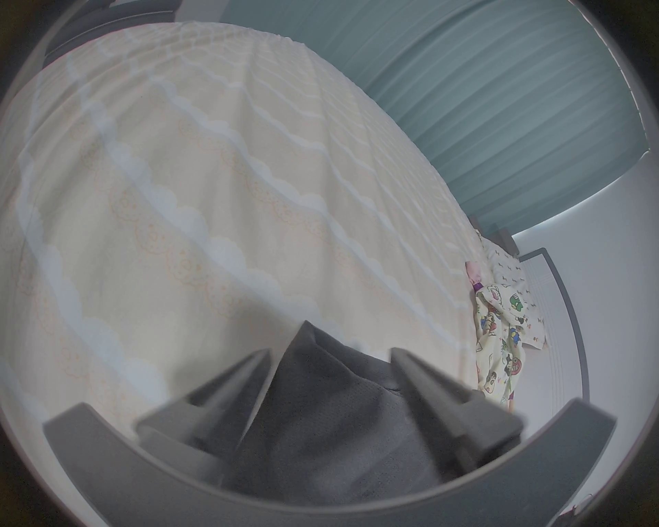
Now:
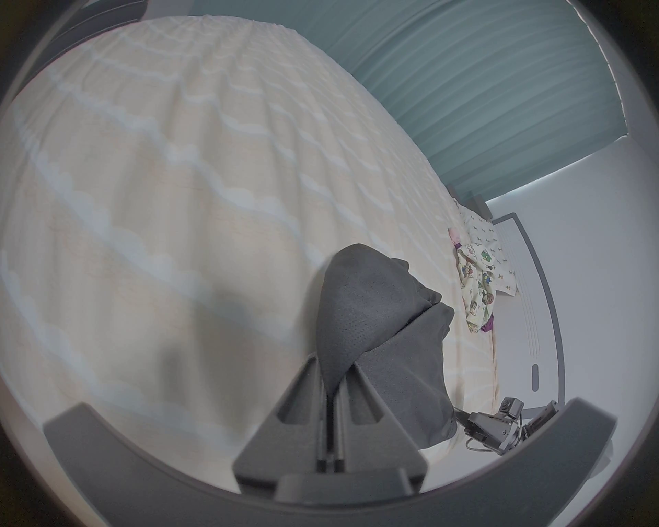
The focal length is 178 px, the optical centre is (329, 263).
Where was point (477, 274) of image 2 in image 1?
[502, 330]
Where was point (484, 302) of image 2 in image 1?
[507, 371]
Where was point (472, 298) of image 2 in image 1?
[491, 367]
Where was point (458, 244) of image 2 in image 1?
[478, 284]
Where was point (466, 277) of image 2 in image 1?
[486, 334]
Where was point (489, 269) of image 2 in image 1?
[519, 322]
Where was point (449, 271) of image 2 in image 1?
[458, 329]
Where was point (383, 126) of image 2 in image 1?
[380, 129]
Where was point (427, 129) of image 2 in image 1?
[446, 151]
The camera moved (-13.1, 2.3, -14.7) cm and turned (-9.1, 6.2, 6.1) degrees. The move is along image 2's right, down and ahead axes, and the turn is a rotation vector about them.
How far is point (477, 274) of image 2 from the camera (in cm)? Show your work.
Same point in image 1: (502, 330)
Lens distortion: too large to triangulate
Depth by eye ≈ 50.1 cm
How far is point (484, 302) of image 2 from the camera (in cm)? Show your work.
Same point in image 1: (507, 371)
Lens distortion: too large to triangulate
Depth by eye ≈ 46.3 cm
